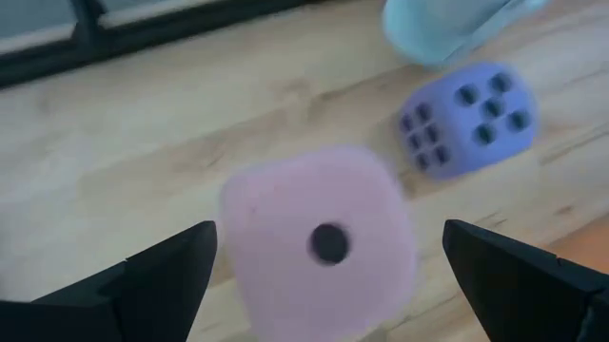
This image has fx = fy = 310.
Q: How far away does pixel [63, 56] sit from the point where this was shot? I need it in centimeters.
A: 26.1 cm
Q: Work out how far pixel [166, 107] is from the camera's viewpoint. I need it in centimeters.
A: 28.2 cm
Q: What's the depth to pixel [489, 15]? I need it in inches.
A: 9.7 in
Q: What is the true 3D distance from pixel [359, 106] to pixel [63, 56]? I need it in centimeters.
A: 26.8 cm
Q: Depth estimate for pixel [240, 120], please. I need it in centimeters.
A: 29.1 cm
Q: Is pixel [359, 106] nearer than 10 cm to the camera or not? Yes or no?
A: no
